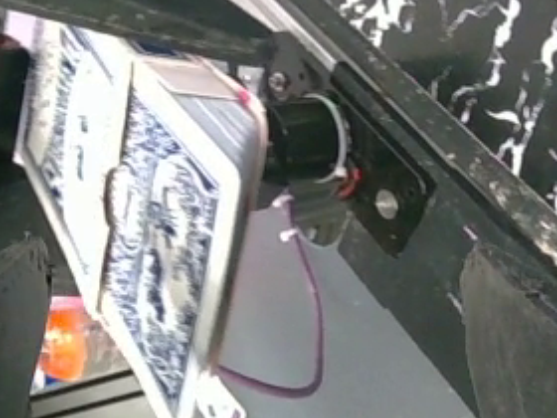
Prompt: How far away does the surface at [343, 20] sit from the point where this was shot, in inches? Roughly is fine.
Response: 22

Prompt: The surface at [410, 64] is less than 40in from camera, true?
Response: Yes

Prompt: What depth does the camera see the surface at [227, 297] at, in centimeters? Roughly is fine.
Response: 14

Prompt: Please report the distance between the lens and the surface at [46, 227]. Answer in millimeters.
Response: 212

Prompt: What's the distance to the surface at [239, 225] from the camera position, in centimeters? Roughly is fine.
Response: 13

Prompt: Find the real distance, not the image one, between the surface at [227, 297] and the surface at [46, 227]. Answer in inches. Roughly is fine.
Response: 4

